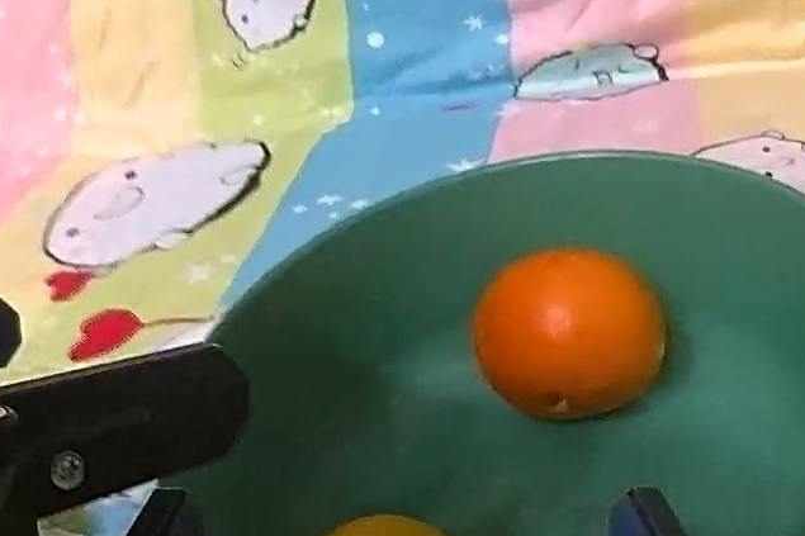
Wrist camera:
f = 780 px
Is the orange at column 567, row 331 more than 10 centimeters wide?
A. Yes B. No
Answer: B. No
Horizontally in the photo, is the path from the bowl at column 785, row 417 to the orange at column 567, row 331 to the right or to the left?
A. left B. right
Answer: A. left
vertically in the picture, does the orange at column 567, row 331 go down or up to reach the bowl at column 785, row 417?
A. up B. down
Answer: B. down
